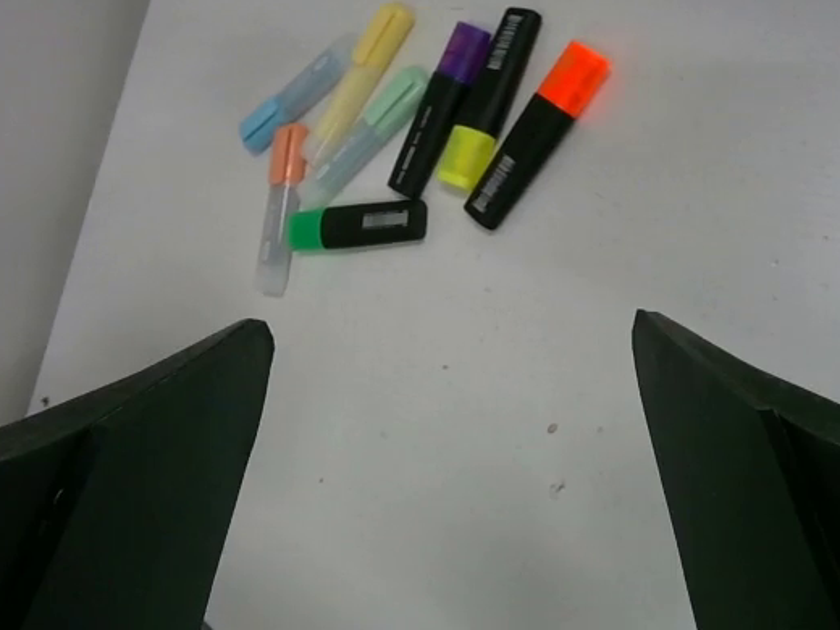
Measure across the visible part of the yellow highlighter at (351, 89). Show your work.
True size ≈ 11.8 cm
Opposite edges: (309, 162), (402, 5)
Size in pixels = √((402 - 309)² + (162 - 5)²) = 182 px
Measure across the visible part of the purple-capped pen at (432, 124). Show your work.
True size ≈ 10.2 cm
Opposite edges: (401, 192), (477, 28)
Size in pixels = √((477 - 401)² + (192 - 28)²) = 181 px
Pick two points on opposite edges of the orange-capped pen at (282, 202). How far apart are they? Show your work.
True size ≈ 11.6 cm
Opposite edges: (271, 294), (292, 124)
Size in pixels = √((292 - 271)² + (294 - 124)²) = 171 px
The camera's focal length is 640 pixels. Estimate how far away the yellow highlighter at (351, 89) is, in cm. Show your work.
Distance from the camera = focal length × true size / size in pixels = 640 × 11.8 / 182 = 41.5 cm
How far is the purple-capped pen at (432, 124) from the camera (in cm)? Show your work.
Distance from the camera = focal length × true size / size in pixels = 640 × 10.2 / 181 = 36.1 cm
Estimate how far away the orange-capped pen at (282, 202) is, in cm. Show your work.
Distance from the camera = focal length × true size / size in pixels = 640 × 11.6 / 171 = 43.4 cm
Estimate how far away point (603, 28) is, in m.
0.329
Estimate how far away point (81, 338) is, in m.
0.564
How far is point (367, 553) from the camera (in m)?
0.350
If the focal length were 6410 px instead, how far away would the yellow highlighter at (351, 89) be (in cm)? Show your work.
Distance from the camera = focal length × true size / size in pixels = 6410 × 11.8 / 182 = 415.6 cm
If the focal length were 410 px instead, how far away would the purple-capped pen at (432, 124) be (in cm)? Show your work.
Distance from the camera = focal length × true size / size in pixels = 410 × 10.2 / 181 = 23.1 cm
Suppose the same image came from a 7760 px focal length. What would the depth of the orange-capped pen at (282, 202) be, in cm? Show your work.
Distance from the camera = focal length × true size / size in pixels = 7760 × 11.6 / 171 = 526.4 cm
